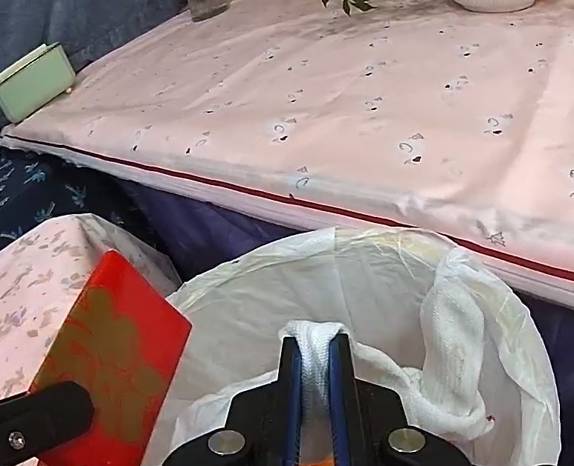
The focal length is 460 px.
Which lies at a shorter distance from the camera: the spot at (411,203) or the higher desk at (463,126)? spot at (411,203)
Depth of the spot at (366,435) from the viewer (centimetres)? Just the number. 8.3
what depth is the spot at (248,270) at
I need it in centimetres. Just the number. 31.9
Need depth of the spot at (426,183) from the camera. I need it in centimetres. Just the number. 28.3
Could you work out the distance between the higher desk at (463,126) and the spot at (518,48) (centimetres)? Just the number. 17.2
